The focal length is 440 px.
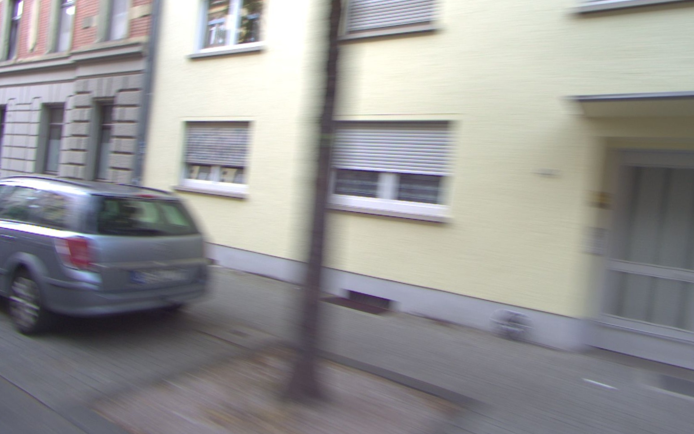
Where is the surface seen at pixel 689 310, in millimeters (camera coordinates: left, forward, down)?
(-4187, 5108, 1100)

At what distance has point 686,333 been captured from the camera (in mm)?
5096

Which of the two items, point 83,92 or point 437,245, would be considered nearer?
point 437,245

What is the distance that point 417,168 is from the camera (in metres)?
6.92

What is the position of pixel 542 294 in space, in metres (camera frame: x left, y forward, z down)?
(-2.58, 5.65, 0.98)

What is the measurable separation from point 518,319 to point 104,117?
11.6m

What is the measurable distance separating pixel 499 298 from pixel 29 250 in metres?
5.38

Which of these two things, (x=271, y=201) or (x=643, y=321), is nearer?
(x=643, y=321)

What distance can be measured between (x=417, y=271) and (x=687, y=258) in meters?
3.48

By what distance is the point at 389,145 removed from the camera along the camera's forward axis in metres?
7.24

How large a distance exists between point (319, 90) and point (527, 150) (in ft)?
12.3

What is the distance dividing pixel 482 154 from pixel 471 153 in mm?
170

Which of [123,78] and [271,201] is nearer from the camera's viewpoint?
[271,201]

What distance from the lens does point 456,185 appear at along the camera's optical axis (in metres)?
6.43

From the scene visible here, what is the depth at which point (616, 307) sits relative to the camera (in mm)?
5535

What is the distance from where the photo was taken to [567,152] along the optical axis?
5.59 metres

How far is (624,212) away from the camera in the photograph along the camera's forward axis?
5563 mm

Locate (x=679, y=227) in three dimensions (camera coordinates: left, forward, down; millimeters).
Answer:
(-4125, 5210, 125)

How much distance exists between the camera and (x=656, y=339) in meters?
5.25

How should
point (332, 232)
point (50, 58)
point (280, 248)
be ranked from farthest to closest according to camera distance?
point (50, 58) > point (280, 248) > point (332, 232)

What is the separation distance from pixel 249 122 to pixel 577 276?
6584 millimetres

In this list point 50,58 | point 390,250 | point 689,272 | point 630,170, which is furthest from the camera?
point 50,58

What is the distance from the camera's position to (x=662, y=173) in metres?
5.36
